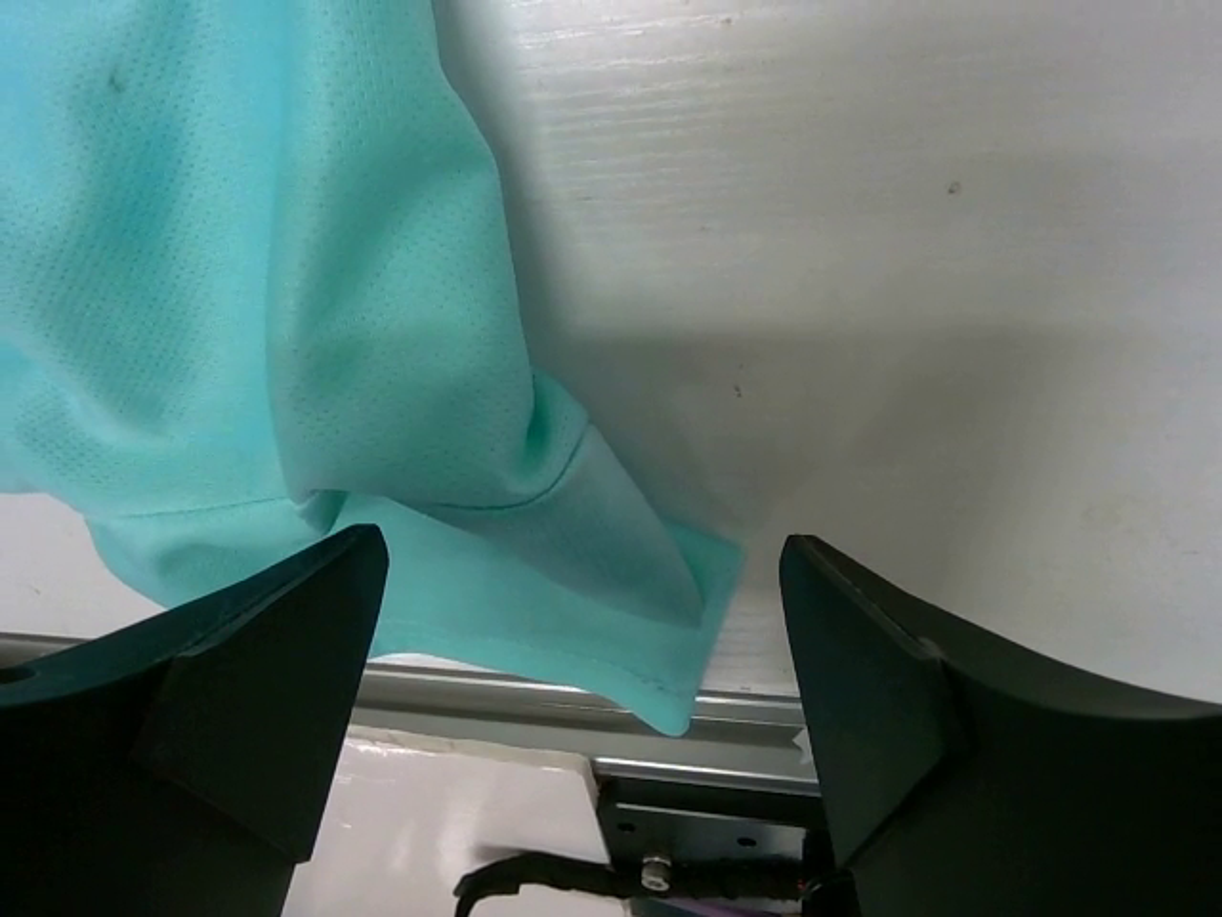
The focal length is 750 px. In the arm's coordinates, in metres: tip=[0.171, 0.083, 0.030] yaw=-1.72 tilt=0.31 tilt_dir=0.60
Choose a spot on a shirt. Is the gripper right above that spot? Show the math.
Shirt: pixel (251, 251)
Going straight down, the gripper lands at: (580, 553)
Error right in the picture ≈ -0.058 m
Error up in the picture ≈ 0.056 m
Picture right, in the arm's axes = (cos(yaw), sin(yaw)) = (cos(-1.72), sin(-1.72)) = (-0.149, -0.989)
Picture up, in the arm's axes = (-sin(yaw), cos(yaw)) = (0.989, -0.149)
Move = error right × picture right + error up × picture up = -0.058 × (-0.149, -0.989) + 0.056 × (0.989, -0.149) = (0.064, 0.049) m
New position = tip + move = (0.171, 0.083) + (0.064, 0.049) = (0.235, 0.132) m
Length of the move = √(0.064² + 0.049²) = 0.081 m
Lined up (within 0.02 m)? 0.081 ≥ 0.02, so no
